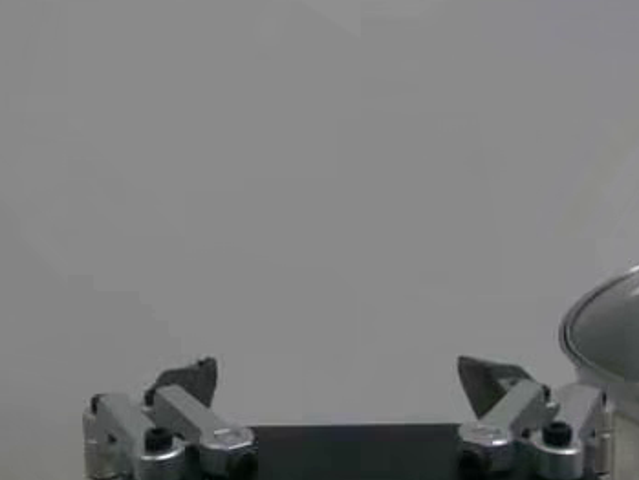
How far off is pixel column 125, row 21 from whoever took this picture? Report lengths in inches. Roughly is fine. 23 inches
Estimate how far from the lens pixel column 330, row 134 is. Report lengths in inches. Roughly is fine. 24 inches
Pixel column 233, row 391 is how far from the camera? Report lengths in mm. 624 millimetres
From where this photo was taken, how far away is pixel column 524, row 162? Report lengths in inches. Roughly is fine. 24 inches
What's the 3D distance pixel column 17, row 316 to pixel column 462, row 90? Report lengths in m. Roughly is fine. 0.51 metres
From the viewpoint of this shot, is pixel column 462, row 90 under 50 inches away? Yes
